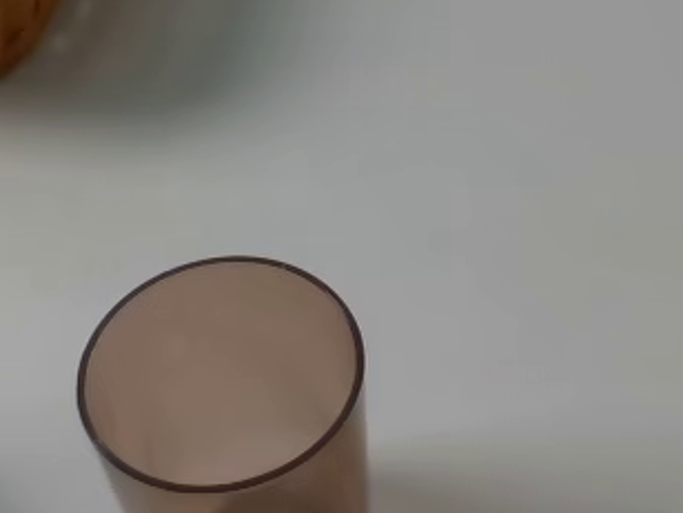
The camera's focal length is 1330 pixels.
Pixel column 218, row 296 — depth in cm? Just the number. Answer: 35.1
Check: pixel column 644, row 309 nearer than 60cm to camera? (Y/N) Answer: Y
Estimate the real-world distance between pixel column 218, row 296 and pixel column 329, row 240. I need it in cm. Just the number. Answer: 12.4
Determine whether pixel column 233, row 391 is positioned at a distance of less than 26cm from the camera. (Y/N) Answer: N
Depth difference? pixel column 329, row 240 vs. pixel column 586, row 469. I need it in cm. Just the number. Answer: 6.3
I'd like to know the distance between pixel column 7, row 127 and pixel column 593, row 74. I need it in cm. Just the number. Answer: 22.5
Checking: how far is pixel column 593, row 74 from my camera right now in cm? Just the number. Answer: 51.6
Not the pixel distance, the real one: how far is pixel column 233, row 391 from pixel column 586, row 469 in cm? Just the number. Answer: 11.0
